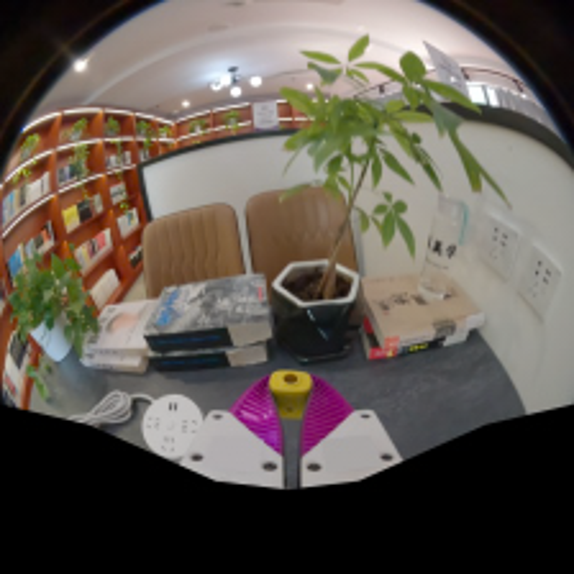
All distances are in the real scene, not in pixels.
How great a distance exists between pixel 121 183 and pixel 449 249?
10.541ft

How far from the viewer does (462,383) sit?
245mm

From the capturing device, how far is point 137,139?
2061 mm

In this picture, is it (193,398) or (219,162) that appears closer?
(193,398)

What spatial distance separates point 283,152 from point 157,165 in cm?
77.4

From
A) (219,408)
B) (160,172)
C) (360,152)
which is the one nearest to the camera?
(219,408)

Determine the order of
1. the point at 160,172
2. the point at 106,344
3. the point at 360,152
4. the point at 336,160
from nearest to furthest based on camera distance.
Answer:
the point at 336,160 → the point at 106,344 → the point at 360,152 → the point at 160,172

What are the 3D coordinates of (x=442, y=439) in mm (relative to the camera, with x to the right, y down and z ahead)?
(206, 204, 183)

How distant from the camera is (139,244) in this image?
2689 mm

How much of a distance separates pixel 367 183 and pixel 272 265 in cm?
52.8

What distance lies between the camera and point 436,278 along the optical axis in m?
0.33

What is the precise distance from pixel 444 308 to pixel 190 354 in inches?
17.23

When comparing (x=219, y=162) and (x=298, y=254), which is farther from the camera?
(x=219, y=162)

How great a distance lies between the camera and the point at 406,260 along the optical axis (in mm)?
624

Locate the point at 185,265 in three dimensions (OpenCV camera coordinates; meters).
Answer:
(-0.391, -0.081, 0.799)

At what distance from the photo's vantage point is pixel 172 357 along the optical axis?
315 millimetres

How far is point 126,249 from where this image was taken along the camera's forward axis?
2332mm

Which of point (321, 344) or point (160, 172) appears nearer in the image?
point (321, 344)

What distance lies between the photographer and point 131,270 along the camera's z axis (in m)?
2.20

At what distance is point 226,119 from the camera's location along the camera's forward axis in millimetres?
3420

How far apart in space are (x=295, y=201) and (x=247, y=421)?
84.5cm

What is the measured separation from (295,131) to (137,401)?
137.1 centimetres

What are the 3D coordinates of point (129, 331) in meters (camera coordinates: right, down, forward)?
(-0.308, 0.089, 0.350)
